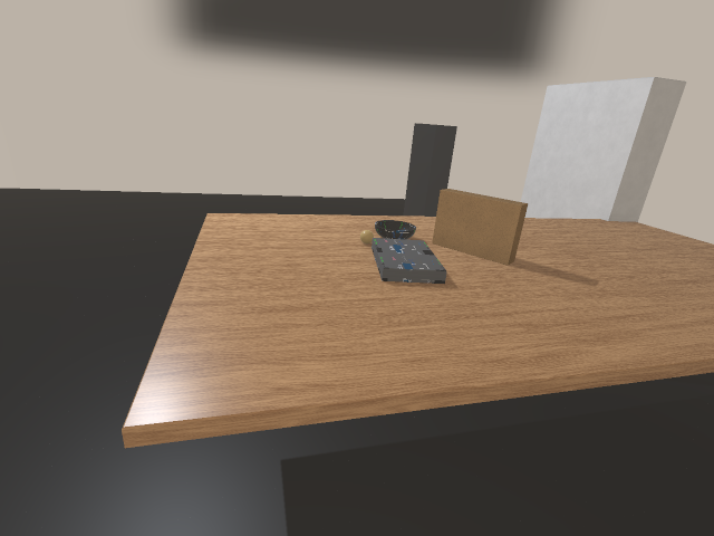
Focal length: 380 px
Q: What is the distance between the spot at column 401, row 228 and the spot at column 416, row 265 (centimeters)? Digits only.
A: 36.0
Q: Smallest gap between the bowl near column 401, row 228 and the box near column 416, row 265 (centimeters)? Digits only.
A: 4.7
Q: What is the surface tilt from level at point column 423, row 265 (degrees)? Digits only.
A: 1
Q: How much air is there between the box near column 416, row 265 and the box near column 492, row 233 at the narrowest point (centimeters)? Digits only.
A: 9.1
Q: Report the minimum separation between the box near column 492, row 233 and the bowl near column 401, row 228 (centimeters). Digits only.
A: 5.3
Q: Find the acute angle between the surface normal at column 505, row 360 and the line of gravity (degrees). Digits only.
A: 0
